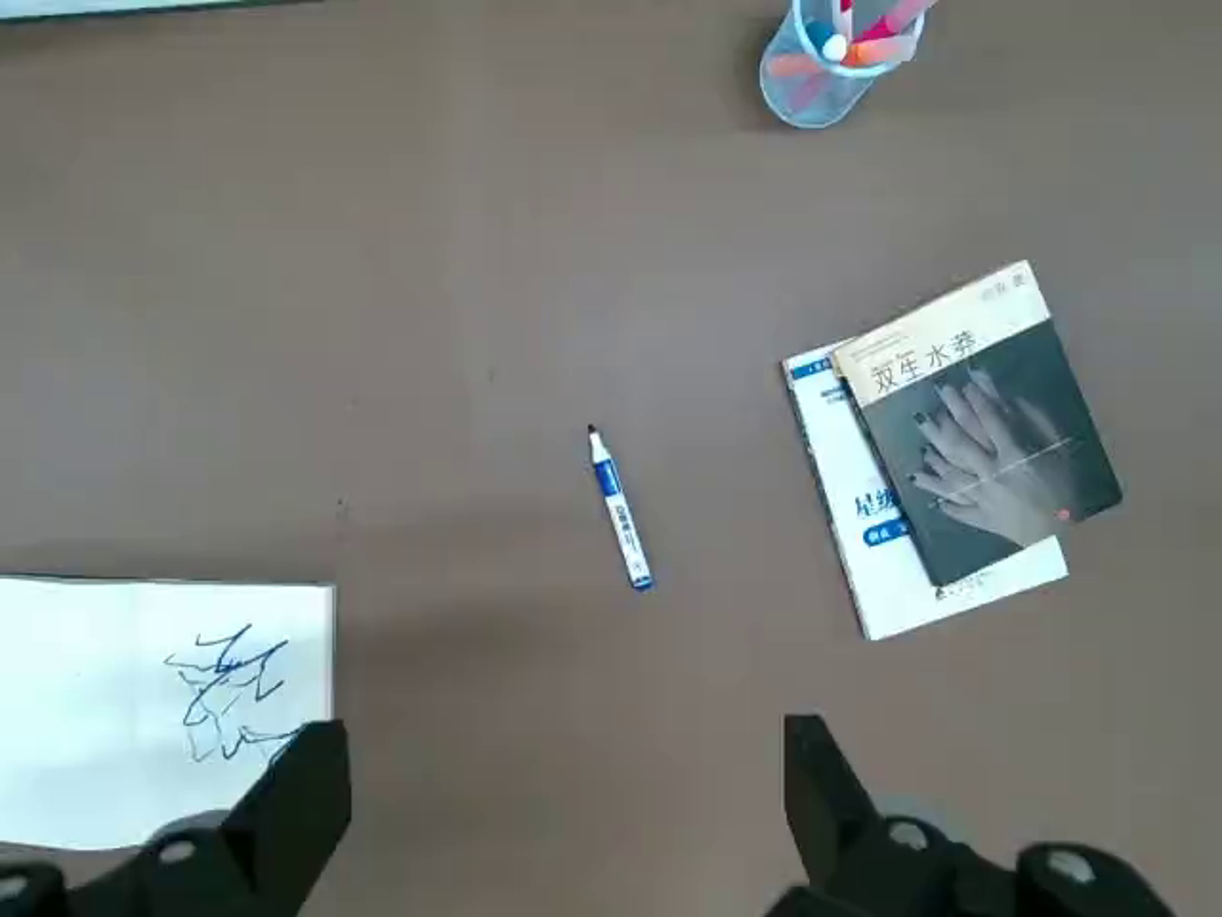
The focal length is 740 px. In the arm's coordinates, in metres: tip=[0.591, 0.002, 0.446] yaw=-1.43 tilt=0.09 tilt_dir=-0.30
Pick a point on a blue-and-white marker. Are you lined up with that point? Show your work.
Blue-and-white marker: at (604, 467)
Where the gripper would land: (584, 511)
Gap right in the image ≈ 0.016 m
Gap up in the image ≈ 0.035 m
Image right, in the arm's axes = (cos(yaw), sin(yaw)) = (cos(-1.43), sin(-1.43)) = (0.140, -0.990)
Image up, in the arm's axes = (-sin(yaw), cos(yaw)) = (0.990, 0.140)
Move = gap right × image right + gap up × image up = 0.016 × (0.140, -0.990) + 0.035 × (0.990, 0.140) = (0.037, -0.011) m
Target = tip + move = (0.591, 0.002) + (0.037, -0.011) = (0.628, -0.009) m
Distance to move = √(0.037² + (-0.011)²) = 0.039 m
Lined up (within 0.02 m)? 0.039 ≥ 0.02, so no
